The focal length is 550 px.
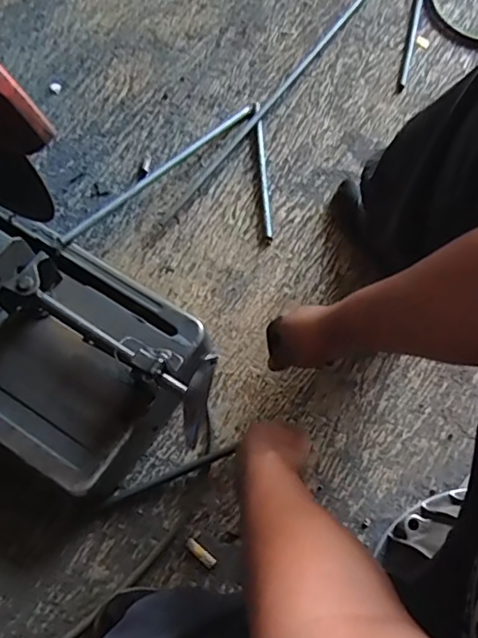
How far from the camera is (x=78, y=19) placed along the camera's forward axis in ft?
3.285

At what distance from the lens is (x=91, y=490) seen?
625 millimetres

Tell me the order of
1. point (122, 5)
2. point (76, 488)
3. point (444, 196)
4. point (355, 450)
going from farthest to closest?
point (122, 5) → point (355, 450) → point (76, 488) → point (444, 196)

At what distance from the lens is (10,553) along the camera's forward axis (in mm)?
654

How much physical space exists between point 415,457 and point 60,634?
1.543 feet

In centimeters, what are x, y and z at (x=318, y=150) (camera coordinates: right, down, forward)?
(12.9, -26.9, 88.3)

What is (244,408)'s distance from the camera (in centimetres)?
72.2

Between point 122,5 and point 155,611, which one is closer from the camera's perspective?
point 155,611

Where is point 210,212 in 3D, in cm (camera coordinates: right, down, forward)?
(-4.3, -16.0, 84.1)

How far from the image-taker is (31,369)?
679 millimetres

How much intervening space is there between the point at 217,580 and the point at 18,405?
1.025 ft

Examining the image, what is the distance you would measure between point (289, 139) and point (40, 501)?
64.2cm

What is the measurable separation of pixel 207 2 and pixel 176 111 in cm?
25.0

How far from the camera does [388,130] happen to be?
89.2cm

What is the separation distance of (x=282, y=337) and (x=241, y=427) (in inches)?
7.13

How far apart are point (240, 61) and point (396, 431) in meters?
0.674

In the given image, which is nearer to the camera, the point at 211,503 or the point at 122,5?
the point at 211,503

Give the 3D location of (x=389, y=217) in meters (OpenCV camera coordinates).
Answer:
(0.187, -0.124, 0.674)

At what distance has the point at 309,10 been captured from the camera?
100.2cm

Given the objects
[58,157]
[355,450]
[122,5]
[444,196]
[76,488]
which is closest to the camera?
[444,196]

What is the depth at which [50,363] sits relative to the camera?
0.681 metres

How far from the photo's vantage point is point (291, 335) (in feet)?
1.863

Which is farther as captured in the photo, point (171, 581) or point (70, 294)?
point (70, 294)
